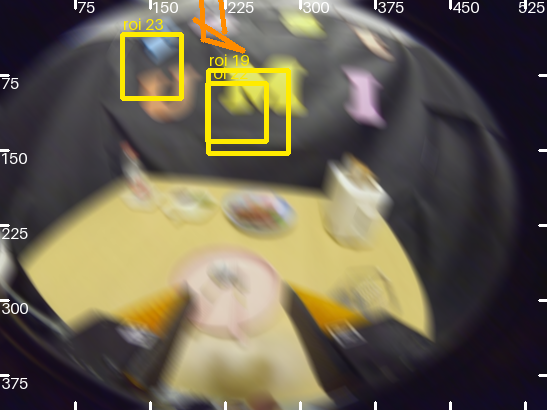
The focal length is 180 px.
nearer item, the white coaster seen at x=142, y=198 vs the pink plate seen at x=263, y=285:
the pink plate
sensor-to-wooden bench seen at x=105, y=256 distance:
28.1 cm
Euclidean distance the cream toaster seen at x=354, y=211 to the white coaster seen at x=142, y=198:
65.6 cm
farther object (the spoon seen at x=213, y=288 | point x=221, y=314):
the spoon seen at x=213, y=288
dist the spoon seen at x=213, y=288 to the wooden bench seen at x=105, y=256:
29.6 cm
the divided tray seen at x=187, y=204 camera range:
53.8 cm
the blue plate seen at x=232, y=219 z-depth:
46.9 cm
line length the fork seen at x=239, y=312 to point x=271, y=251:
18.9 cm
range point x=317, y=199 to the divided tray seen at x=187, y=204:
47.8 cm
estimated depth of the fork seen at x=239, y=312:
24.9 cm
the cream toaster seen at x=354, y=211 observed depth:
41.9 cm
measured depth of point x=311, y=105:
66.0 cm
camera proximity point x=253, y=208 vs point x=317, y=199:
point x=253, y=208
